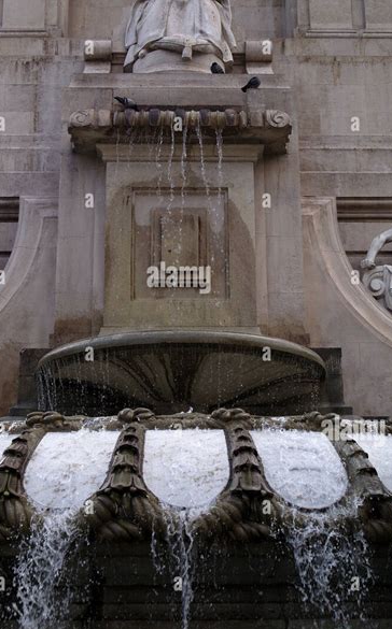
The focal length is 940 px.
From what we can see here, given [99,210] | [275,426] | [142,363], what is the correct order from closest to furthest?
[275,426] → [142,363] → [99,210]

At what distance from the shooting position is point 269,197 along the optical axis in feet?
37.3

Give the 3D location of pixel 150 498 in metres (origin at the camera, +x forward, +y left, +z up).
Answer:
(5.10, 0.25, -1.00)

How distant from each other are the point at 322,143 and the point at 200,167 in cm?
297

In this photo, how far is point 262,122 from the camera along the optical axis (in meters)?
10.7

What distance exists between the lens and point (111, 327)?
394 inches

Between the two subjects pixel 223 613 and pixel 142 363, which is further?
pixel 142 363

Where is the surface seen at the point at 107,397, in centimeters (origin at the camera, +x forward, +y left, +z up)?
(908, 86, -80)

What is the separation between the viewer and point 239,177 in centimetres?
1086

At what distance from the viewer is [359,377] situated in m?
11.3

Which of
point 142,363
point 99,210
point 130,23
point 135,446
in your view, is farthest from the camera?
point 130,23

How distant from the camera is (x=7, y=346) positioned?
11.4 meters

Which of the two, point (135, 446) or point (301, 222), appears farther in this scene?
point (301, 222)

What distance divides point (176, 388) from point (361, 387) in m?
3.14

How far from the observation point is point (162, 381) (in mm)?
8916

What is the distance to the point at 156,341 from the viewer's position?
861 centimetres

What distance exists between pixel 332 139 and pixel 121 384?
5833 mm

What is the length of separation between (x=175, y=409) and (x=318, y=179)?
4929 millimetres

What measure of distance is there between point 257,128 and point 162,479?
6107 mm

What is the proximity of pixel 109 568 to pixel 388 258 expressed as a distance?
8535mm

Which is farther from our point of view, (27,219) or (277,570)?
(27,219)

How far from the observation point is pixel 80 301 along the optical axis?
424 inches

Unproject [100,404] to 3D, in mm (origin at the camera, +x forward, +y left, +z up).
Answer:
(9126, 927, -880)
